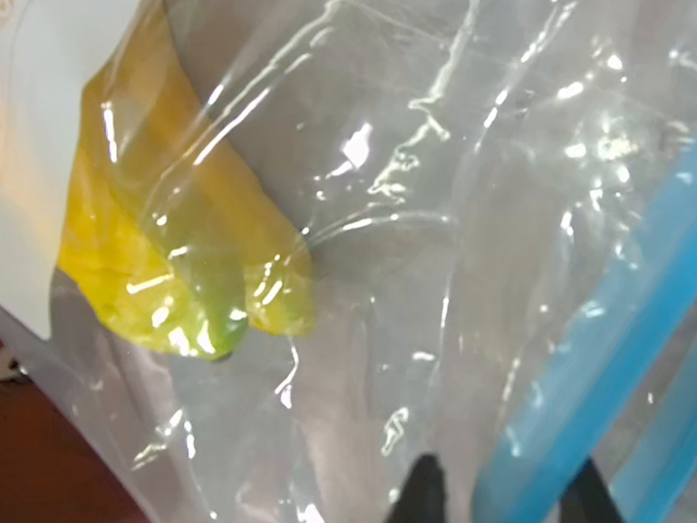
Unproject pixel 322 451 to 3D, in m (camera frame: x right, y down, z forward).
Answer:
(-0.005, 0.053, 0.208)

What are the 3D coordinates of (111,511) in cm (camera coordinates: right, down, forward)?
(-8.1, 8.2, 27.5)

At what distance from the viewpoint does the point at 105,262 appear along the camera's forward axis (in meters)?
0.176

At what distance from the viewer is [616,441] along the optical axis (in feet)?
0.424

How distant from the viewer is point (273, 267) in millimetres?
176

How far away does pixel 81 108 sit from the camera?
0.161m

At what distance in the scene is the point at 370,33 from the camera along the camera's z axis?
151 millimetres

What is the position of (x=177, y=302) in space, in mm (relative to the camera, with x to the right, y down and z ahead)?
(-41, 8, 175)

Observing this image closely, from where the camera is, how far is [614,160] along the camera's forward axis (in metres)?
0.116

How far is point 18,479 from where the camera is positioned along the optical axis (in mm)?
268

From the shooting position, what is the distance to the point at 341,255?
0.176m

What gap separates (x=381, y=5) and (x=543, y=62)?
4.7 centimetres

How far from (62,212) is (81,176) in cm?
1.1

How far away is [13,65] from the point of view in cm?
17.1
